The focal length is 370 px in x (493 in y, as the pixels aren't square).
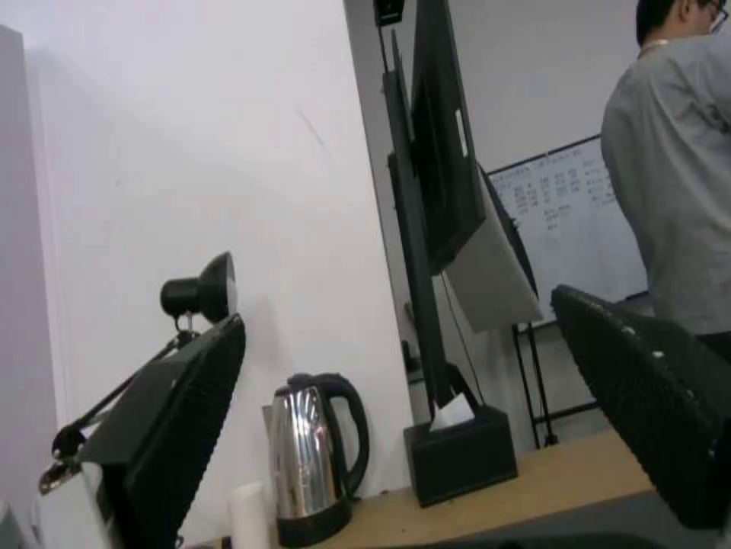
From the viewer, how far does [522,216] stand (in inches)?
105.03

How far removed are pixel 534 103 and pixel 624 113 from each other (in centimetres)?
201.1

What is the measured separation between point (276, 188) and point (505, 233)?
1222 mm

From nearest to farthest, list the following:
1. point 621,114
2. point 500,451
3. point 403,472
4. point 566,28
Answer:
point 500,451 → point 403,472 → point 621,114 → point 566,28

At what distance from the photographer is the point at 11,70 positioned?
90.3cm

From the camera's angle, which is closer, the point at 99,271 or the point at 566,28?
the point at 99,271

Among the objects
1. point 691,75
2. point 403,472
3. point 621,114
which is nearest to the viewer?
point 403,472

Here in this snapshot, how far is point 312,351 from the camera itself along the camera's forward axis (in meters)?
0.858

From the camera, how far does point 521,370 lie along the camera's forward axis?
2.744 m

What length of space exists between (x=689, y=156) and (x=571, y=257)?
1706 mm

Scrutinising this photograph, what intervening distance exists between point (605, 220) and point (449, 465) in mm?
2536

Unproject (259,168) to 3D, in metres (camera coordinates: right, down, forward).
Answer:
(-0.261, -0.203, 0.897)

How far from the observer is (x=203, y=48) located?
93.0 cm

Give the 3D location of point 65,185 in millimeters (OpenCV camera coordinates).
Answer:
(-765, -179, 923)

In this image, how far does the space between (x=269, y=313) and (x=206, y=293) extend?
0.729ft

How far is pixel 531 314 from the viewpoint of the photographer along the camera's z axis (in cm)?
180.2

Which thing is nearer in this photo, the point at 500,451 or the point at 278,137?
the point at 500,451

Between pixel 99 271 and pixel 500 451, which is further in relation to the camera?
pixel 99 271

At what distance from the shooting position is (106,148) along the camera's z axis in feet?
3.032

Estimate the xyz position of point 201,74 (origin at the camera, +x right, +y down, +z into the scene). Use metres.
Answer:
(-0.417, -0.389, 0.925)

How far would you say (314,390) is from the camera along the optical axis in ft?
2.440

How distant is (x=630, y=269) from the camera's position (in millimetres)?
2611

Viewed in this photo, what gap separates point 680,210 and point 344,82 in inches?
39.11
